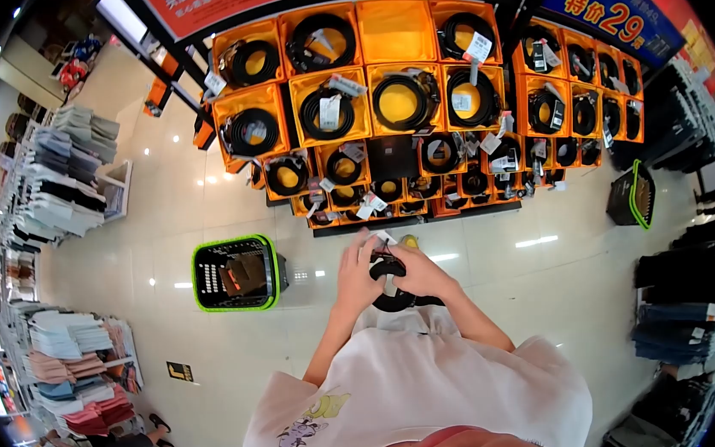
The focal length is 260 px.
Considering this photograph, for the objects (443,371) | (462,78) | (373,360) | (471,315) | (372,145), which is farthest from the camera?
(372,145)

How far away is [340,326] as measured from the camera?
45.7 centimetres

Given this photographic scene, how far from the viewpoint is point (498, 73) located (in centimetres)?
44.9

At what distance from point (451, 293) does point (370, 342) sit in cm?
16.4

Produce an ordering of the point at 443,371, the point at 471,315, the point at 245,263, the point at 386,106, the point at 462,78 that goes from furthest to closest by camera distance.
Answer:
the point at 245,263 > the point at 386,106 > the point at 462,78 > the point at 471,315 > the point at 443,371

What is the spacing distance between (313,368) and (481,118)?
0.627 meters

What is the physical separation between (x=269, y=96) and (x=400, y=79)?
10.57 inches

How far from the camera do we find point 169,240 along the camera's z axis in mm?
1746

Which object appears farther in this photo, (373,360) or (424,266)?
(424,266)

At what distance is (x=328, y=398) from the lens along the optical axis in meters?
0.281

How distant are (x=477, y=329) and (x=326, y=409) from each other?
11.89 inches

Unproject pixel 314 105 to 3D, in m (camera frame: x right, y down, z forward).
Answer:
(-0.086, -0.236, 0.483)

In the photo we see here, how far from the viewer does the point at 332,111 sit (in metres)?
0.494

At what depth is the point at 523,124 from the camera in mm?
494

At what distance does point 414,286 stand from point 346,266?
0.421 ft

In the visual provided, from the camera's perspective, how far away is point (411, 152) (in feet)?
2.480

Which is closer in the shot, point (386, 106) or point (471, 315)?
point (471, 315)

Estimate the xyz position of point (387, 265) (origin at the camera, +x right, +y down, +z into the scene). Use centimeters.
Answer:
(5.6, 7.9, 48.5)

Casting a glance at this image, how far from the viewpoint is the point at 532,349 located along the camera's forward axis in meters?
0.340

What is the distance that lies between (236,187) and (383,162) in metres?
1.440

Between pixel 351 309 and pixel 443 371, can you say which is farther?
pixel 351 309

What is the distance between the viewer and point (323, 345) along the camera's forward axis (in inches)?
18.19

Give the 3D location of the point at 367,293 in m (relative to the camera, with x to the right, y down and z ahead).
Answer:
(0.018, 0.126, 0.464)
